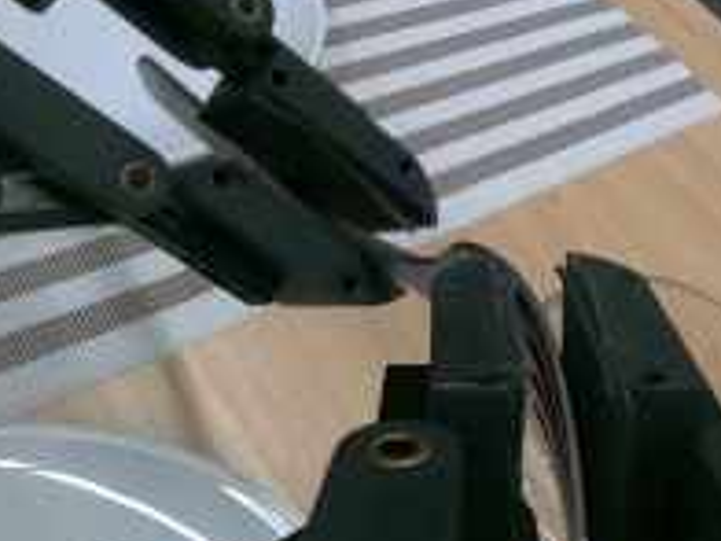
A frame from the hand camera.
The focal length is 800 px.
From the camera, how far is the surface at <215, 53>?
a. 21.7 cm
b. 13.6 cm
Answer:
b
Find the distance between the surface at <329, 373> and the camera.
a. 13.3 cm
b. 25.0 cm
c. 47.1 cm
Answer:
b
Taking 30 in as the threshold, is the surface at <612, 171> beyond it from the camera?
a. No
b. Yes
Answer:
a
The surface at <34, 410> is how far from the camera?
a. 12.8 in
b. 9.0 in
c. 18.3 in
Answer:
b
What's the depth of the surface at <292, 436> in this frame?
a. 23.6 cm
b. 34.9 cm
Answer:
a
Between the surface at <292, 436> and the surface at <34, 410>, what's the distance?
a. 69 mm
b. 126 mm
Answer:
a
